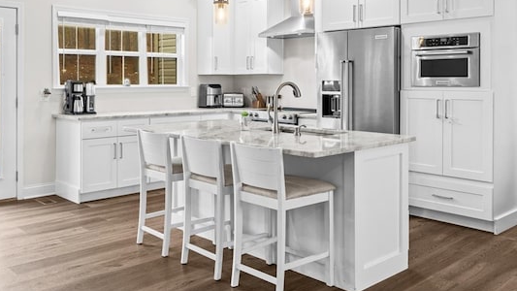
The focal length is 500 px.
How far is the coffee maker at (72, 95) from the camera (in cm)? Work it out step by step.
Edge pixels: (75, 81), (73, 114)
Physical size ≈ 36.5 cm
Size in pixels = sqrt((75 - 73)^2 + (114 - 81)^2) = 33 px
Distance from the camera = focal length * physical size / size in pixels = 500 * 36.5 / 33 = 553.0 cm
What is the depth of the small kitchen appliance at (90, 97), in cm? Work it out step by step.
Edge pixels: (90, 81), (90, 113)
Physical size ≈ 35.7 cm
Size in pixels = 113 - 81 = 32 px
Distance from the camera = focal length * physical size / size in pixels = 500 * 35.7 / 32 = 557.8 cm
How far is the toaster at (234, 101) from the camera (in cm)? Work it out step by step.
Edge pixels: (222, 100), (244, 100)
Physical size ≈ 30.1 cm
Size in pixels = 244 - 222 = 22 px
Distance from the camera = focal length * physical size / size in pixels = 500 * 30.1 / 22 = 684.1 cm
